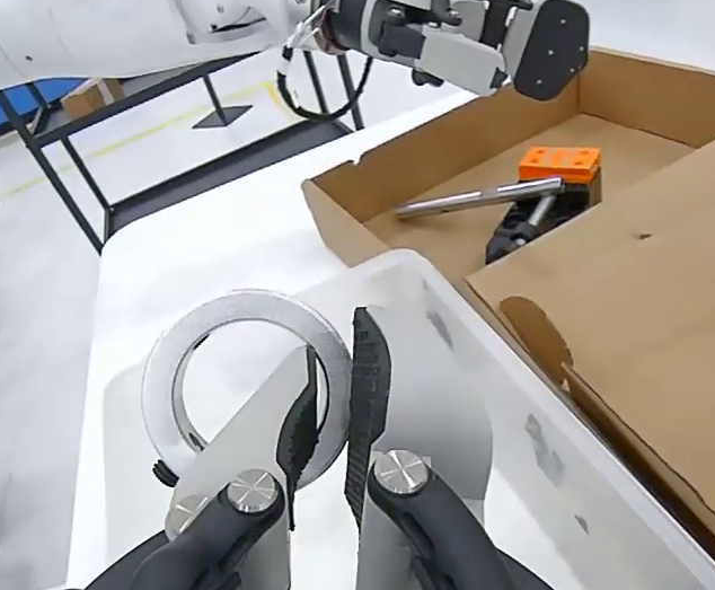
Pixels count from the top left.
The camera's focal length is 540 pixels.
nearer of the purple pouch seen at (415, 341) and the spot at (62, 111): not in frame
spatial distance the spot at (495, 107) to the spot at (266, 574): 0.547 m
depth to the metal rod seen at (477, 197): 0.487 m
